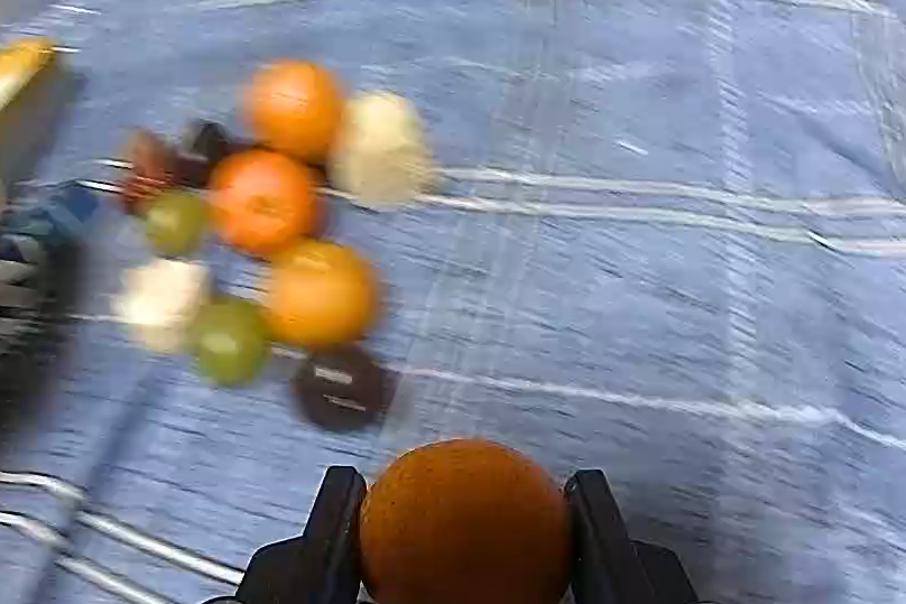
the spot where the dark fruit near (341, 386) is: what camera-relative move (left/right, up/down, forward/back) gets the orange near (259, 194) there? I need it in millimeters. Positive means right and up and forward. Format: JSON
Answer:
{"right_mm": 34, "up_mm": -57, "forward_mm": -41}
In the robot's view, is the dark fruit near (341, 386) wider than 10 millimetres? Format: JSON
Answer:
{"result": true}
